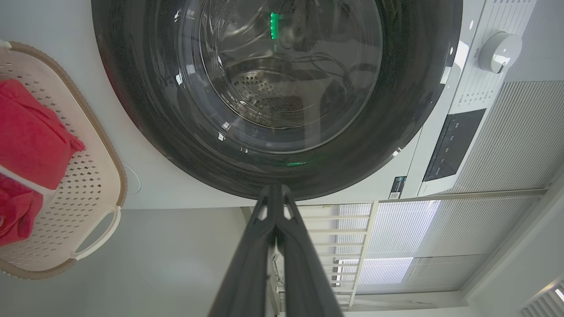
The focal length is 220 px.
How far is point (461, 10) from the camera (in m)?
0.258
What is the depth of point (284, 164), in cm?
41.1
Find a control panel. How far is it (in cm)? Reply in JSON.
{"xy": [449, 145], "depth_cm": 41.7}
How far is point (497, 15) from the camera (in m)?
0.294
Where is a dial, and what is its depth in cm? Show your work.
Pixel: (500, 52)
Endpoints: (494, 72), (505, 31)
Size in the image = sqrt((505 - 494)^2 + (72 - 31)^2) = 42 px
Physical size ≈ 6.0 cm
Depth = focal length * physical size / size in the image = 220 * 6.0 / 42 = 31.4 cm
